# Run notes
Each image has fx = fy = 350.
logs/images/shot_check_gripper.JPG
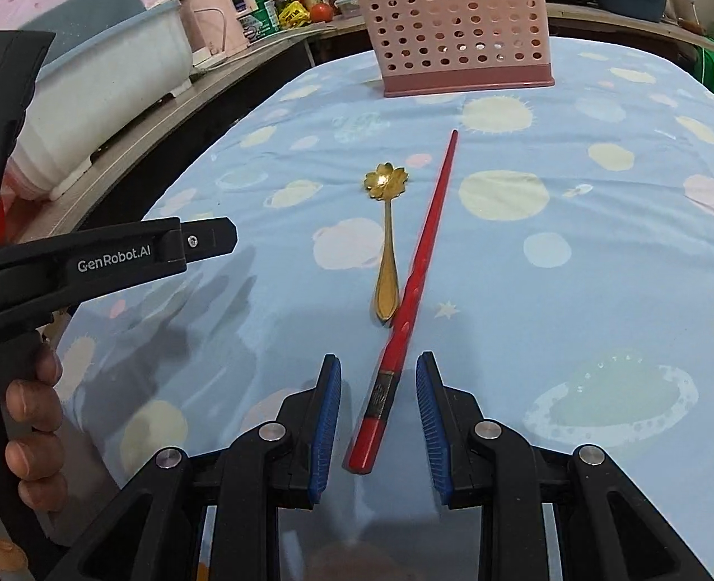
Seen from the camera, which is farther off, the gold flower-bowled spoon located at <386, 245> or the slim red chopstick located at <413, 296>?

the gold flower-bowled spoon

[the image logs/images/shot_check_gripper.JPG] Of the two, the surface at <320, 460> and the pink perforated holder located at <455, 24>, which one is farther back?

the pink perforated holder located at <455, 24>

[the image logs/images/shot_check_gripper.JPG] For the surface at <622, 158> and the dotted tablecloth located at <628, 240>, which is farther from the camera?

the surface at <622, 158>

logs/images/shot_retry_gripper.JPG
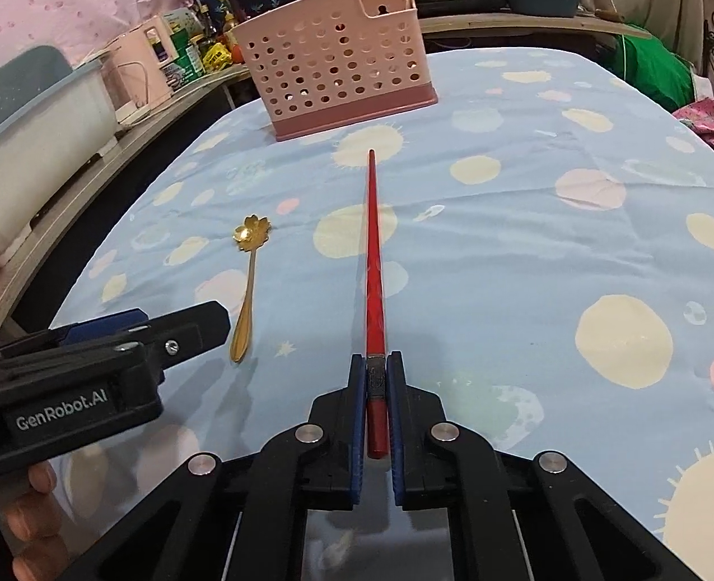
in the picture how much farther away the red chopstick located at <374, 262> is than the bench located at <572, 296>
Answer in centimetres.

~3.8 centimeters

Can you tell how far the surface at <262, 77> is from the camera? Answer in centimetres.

~30.5 centimeters

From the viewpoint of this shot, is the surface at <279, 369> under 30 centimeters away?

yes

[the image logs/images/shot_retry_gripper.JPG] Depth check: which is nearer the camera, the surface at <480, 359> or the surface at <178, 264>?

the surface at <480, 359>

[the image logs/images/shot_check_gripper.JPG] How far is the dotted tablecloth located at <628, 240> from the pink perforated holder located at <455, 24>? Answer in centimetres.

~25.3 centimeters

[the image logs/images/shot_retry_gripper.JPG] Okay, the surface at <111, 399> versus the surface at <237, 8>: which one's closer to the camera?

the surface at <111, 399>

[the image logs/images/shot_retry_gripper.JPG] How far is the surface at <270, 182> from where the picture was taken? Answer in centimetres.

~28.8 centimeters

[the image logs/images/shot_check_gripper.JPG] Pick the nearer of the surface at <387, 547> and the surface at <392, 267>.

the surface at <387, 547>

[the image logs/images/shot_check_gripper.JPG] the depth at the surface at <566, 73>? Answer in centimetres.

~27.4 centimeters

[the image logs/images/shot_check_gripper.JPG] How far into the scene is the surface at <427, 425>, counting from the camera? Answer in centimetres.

~9.6 centimeters

